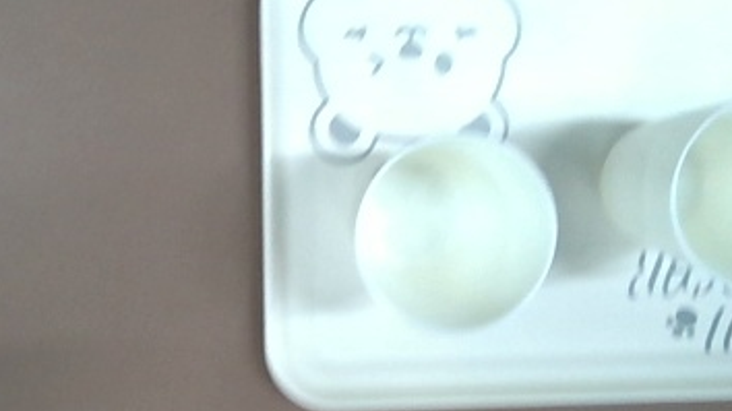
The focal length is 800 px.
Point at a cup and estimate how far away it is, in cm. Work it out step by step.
Position in the image: (455, 230)
Edges: (456, 137), (456, 327)
Span in the image = 327 - 137 = 190 px
Physical span ≈ 8.9 cm
Distance from the camera = focal length · physical span / span in the image = 800 · 8.9 / 190 = 37.5 cm
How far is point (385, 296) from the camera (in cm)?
38.4
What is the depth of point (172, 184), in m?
0.378
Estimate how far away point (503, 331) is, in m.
0.390
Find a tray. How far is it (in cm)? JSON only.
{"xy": [580, 34], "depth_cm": 37.4}
